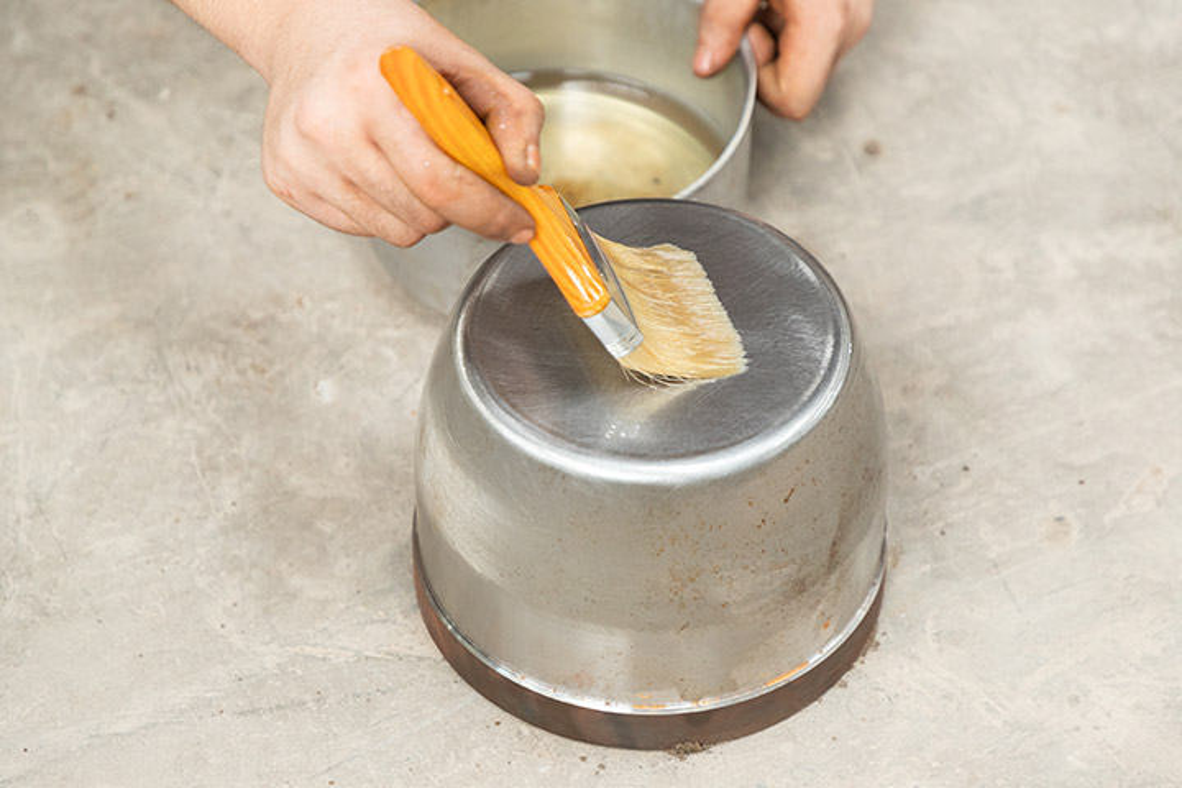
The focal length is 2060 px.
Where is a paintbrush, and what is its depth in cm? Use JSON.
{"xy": [585, 263], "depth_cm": 74.2}
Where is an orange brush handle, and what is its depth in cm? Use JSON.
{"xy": [493, 171], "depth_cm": 73.3}
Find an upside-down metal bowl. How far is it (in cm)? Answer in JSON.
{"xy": [652, 496], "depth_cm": 74.6}
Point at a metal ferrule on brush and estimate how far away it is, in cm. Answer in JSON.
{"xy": [616, 307], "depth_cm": 74.7}
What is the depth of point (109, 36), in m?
1.163
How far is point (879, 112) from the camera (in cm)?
112.0
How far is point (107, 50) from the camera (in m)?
1.156
